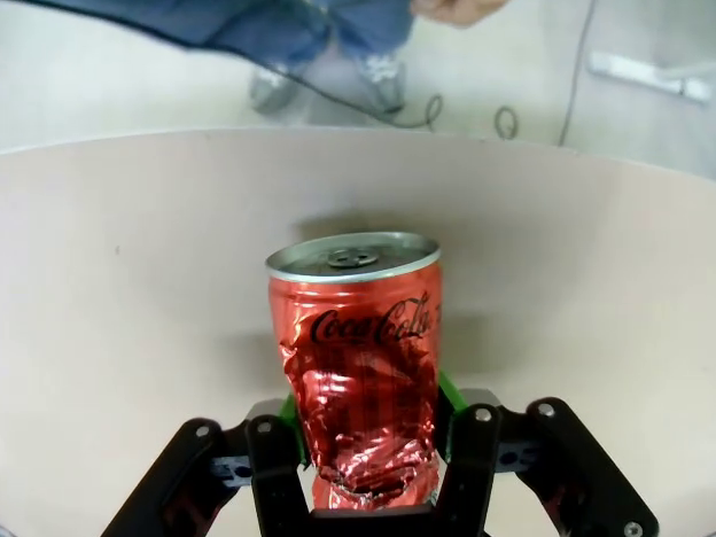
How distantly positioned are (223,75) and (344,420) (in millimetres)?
128

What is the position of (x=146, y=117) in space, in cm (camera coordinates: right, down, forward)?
(-8.4, -6.0, 14.4)

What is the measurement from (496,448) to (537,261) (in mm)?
86

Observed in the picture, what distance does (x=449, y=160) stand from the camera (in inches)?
5.67

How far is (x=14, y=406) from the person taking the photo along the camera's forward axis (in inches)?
7.12

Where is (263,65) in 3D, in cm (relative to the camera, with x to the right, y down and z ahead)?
(-3.5, -7.5, 14.1)

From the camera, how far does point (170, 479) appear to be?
86mm

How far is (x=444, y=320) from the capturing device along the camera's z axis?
0.526 ft

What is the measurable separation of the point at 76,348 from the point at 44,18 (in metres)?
0.161

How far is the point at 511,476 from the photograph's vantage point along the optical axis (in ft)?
0.599

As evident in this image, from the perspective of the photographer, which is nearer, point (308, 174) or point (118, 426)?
point (308, 174)

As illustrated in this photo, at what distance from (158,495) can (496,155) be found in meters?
0.148

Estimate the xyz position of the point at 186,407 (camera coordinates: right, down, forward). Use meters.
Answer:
(-0.078, 0.063, 0.173)

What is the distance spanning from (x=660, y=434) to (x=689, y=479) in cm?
7.1

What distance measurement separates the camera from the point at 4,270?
15.8 cm

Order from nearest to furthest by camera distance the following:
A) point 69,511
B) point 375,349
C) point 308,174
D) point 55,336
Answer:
1. point 375,349
2. point 308,174
3. point 55,336
4. point 69,511

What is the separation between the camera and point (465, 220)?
15.0cm

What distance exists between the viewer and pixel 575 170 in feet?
0.470

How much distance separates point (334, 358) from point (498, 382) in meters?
0.092

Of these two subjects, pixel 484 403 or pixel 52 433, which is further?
pixel 52 433

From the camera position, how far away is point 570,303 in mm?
157

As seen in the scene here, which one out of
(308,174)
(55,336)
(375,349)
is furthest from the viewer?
(55,336)

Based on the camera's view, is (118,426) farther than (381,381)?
Yes
